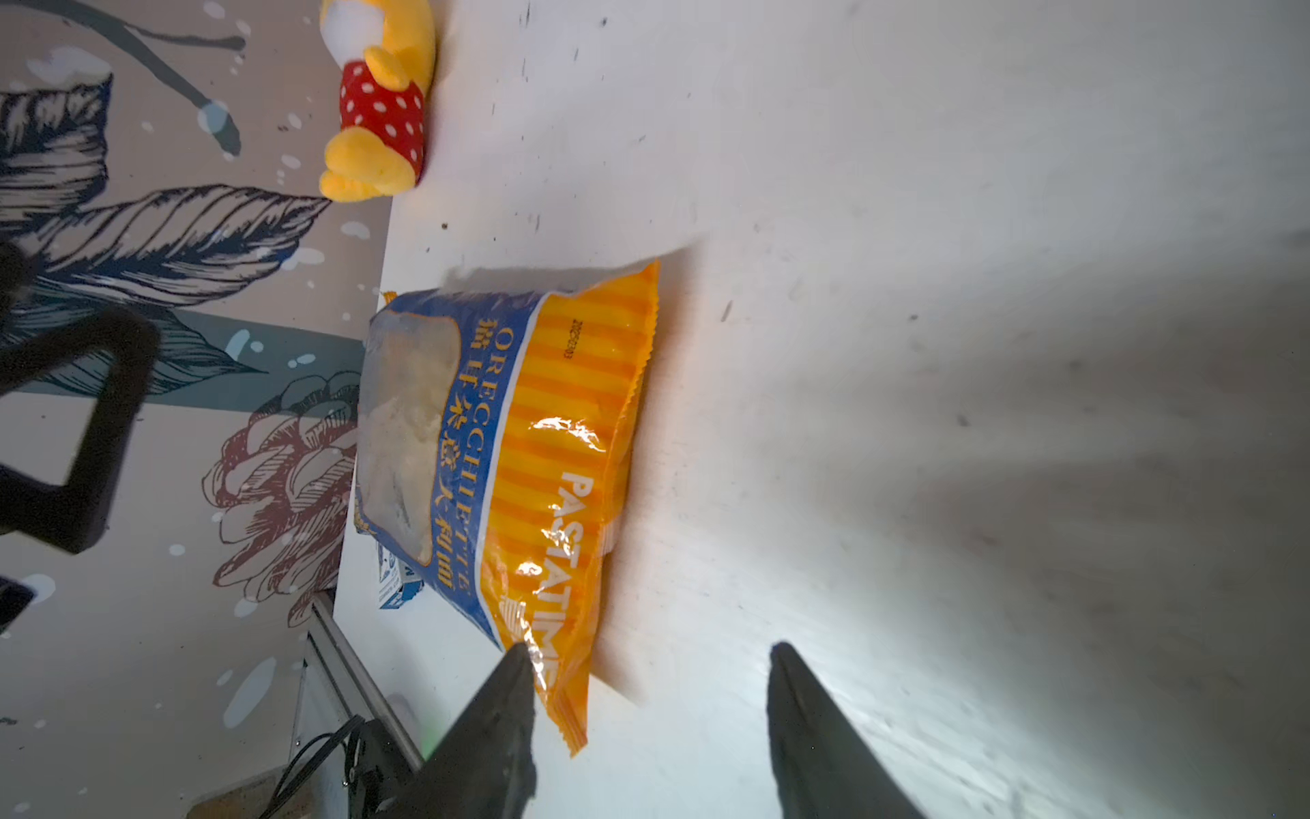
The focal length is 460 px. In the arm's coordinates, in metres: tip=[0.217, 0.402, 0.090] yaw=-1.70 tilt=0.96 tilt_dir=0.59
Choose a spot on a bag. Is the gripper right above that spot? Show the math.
Bag: pixel (502, 382)
Spot straight below the gripper: (810, 602)
Error right in the image ≈ -0.112 m
Error up in the image ≈ 0.079 m
Image right, in the arm's axes = (cos(yaw), sin(yaw)) = (cos(-1.70), sin(-1.70)) = (-0.129, -0.992)
Image up, in the arm's axes = (-sin(yaw), cos(yaw)) = (0.992, -0.129)
Move = error right * image right + error up * image up = -0.112 * (-0.129, -0.992) + 0.079 * (0.992, -0.129) = (0.093, 0.101) m
New position = tip + move = (0.217, 0.402) + (0.093, 0.101) = (0.310, 0.503) m
Distance to move = sqrt(0.093^2 + 0.101^2) = 0.137 m
Lined up (within 0.02 m)? 0.137 >= 0.02, so no
